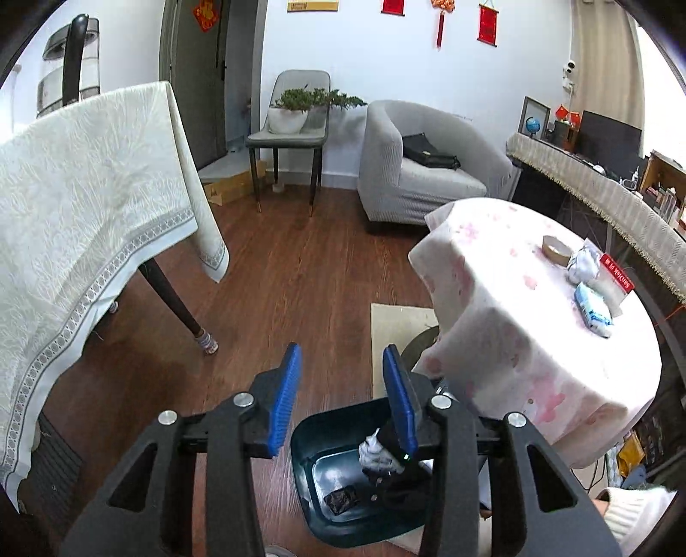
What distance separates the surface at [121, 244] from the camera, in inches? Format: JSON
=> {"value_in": 11.4}
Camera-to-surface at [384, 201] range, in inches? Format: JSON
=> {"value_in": 44.8}
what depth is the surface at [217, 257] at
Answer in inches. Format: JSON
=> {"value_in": 20.3}
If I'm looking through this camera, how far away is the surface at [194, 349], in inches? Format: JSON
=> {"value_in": 28.5}
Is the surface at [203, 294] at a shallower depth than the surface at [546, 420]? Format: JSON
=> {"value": false}
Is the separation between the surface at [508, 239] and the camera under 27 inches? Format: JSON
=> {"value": true}
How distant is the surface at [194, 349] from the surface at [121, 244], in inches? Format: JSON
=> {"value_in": 20.8}
